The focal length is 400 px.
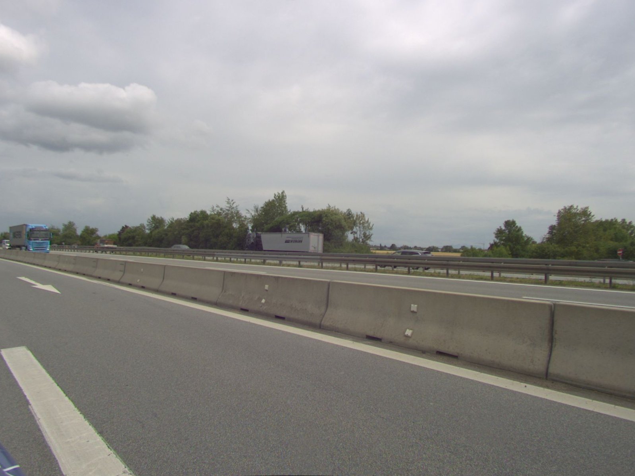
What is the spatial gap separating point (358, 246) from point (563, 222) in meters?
30.5

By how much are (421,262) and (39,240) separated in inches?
2067

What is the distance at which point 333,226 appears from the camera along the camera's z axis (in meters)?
61.5

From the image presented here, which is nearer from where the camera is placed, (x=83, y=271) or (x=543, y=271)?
(x=543, y=271)

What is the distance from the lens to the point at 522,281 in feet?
55.8

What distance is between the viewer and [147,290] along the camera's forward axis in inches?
486

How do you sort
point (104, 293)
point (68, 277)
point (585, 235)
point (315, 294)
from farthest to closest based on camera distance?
point (585, 235), point (68, 277), point (104, 293), point (315, 294)

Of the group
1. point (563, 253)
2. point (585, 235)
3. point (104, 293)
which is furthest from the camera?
point (585, 235)

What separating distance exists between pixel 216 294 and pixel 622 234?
83175 mm

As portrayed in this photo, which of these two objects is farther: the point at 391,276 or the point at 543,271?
the point at 391,276

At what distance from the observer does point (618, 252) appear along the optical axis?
45394 mm

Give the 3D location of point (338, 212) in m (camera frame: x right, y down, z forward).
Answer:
(3.44, -4.16, 67.07)

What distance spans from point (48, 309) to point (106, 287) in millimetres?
4703

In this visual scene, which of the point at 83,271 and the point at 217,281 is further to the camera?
the point at 83,271

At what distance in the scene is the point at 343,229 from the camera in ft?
207

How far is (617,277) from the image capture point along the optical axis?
1428 cm

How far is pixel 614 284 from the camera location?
1452cm

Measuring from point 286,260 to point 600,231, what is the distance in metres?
56.2

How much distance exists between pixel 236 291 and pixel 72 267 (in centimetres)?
1484

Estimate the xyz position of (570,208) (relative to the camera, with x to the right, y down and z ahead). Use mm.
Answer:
(38744, -4429, 63379)

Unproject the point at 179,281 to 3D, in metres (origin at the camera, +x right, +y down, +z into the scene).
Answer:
(-3.98, 1.22, 11.19)

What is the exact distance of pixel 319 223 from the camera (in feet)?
210

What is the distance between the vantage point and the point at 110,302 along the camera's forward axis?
9.80 m
